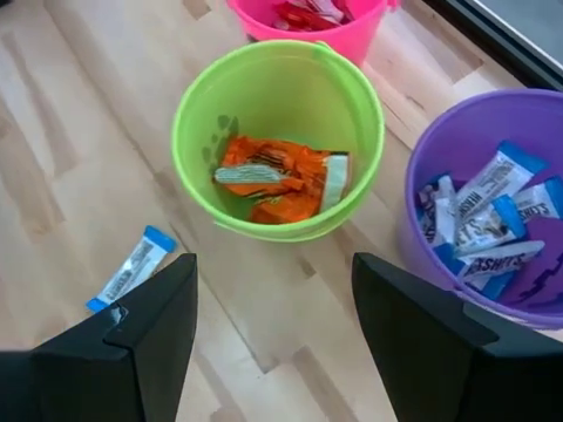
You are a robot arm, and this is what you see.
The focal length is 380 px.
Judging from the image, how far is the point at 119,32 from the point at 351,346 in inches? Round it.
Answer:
Around 17 in.
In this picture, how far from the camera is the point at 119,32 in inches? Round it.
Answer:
18 in or so.
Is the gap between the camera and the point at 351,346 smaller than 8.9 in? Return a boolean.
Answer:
False
